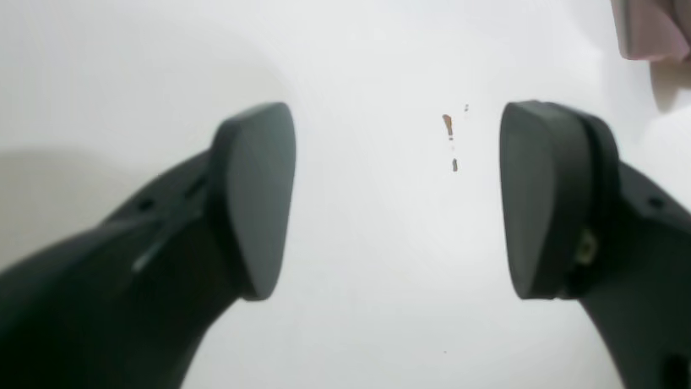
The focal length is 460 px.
[INFO] the spot at (684, 110) distance from viewpoint: 0.216 meters
[INFO] farther target (the spot at (393, 106), the spot at (626, 94)): the spot at (626, 94)
[INFO] the spot at (470, 157) range from camera: 0.177 meters
[INFO] distance camera to the spot at (268, 72): 0.152 meters
[INFO] camera depth of the spot at (381, 183): 0.167 meters
